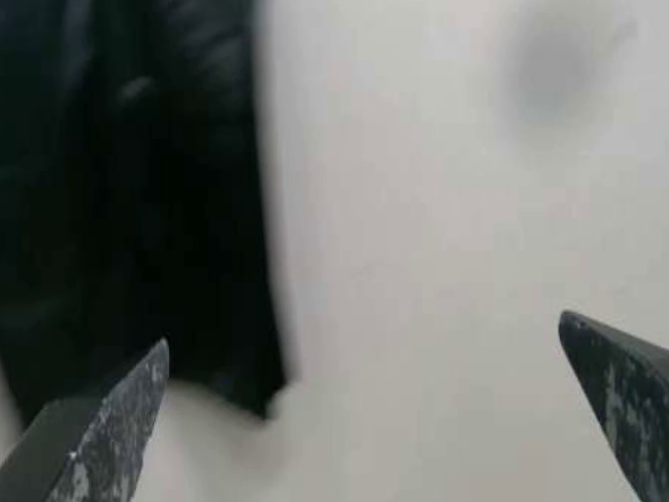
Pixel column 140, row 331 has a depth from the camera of 16.8 inches.
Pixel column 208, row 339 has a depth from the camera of 15.5 inches.
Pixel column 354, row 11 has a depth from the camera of 16.0 inches.
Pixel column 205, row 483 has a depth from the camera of 18.8 inches.
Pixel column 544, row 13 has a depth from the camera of 15.7 inches.
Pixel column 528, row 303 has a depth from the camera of 17.1 inches.
